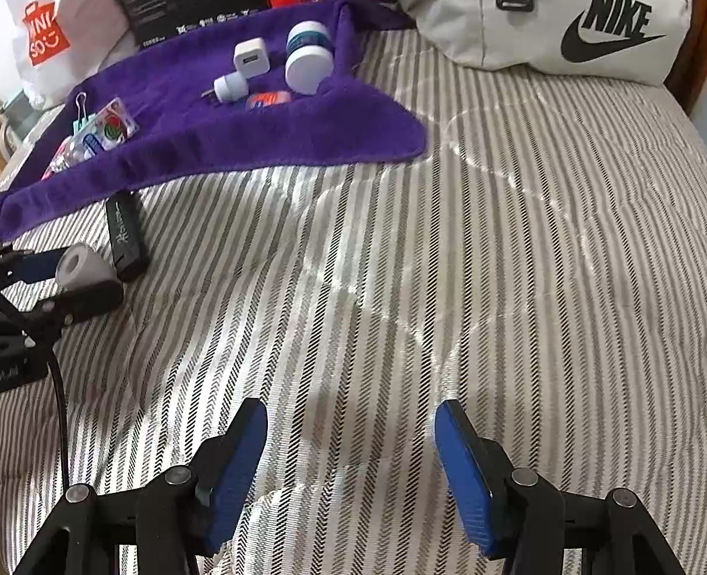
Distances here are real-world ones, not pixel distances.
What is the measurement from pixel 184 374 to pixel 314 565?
4.01 inches

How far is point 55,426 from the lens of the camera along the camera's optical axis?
0.143m

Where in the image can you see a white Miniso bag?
(42, 35)

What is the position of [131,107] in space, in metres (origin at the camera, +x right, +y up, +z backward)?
(-0.222, 0.188, -0.280)

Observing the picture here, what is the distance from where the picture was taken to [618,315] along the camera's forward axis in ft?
0.460

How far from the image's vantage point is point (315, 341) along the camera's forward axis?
15.1 centimetres

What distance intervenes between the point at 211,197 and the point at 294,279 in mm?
86

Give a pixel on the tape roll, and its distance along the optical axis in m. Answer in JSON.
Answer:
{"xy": [80, 268], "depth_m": 0.154}

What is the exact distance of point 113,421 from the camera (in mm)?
142

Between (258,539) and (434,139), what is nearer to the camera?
(258,539)

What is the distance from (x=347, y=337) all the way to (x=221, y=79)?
218 millimetres

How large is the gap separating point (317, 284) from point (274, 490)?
9.3 cm

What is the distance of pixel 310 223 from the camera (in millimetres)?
181

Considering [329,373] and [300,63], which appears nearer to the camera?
[329,373]

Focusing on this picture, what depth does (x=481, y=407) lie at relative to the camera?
130mm

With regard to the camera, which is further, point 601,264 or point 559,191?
point 559,191

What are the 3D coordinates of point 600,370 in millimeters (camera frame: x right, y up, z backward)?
(111, -35, -130)

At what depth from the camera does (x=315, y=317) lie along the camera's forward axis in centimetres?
15.7

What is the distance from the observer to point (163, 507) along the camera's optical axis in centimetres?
5.8
